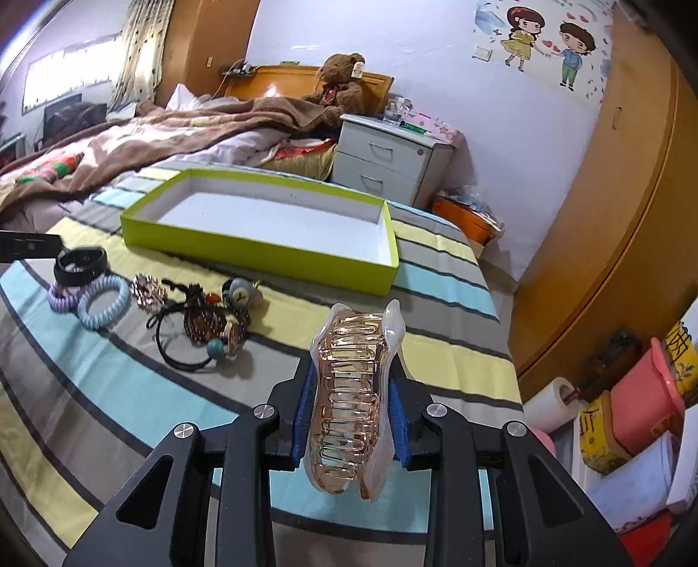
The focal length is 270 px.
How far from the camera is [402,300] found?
24.0cm

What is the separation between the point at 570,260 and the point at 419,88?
3.680 feet

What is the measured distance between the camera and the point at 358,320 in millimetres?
118

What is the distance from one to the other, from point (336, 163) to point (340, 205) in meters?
0.843

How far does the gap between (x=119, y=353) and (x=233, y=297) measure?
0.096 meters

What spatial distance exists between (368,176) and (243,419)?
1072 millimetres

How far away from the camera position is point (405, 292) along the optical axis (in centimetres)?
25.0

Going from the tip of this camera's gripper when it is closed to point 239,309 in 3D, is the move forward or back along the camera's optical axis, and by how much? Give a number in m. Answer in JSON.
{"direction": "forward", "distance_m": 0.046}

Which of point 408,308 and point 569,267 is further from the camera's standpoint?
point 569,267

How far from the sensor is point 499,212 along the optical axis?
3.878 feet

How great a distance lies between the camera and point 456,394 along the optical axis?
0.174 meters

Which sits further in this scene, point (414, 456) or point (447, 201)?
point (447, 201)

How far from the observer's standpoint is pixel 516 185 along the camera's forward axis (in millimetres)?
1067

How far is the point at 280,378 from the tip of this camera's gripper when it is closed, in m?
0.054

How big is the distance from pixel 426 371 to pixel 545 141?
4.532 ft

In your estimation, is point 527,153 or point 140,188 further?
point 527,153

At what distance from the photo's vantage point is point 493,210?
119.4 cm

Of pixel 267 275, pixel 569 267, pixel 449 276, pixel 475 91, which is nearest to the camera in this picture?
pixel 267 275

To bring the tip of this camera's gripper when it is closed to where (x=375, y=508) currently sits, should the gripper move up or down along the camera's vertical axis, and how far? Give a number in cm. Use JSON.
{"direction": "down", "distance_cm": 7.8}

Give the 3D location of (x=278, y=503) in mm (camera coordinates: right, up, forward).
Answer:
(-34, -105, 101)

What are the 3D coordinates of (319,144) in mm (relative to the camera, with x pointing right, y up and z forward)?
(-118, 634, 1020)

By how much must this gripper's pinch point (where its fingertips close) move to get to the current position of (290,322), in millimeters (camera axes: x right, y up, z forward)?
(-42, 15, 63)

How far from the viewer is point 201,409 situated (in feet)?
0.419

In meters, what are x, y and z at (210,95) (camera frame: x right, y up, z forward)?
(-1.103, 1.597, 1.517)

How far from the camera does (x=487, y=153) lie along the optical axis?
1.076 metres

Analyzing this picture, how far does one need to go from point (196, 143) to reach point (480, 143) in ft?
4.109

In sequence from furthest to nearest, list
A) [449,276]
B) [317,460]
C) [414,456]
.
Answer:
1. [449,276]
2. [317,460]
3. [414,456]
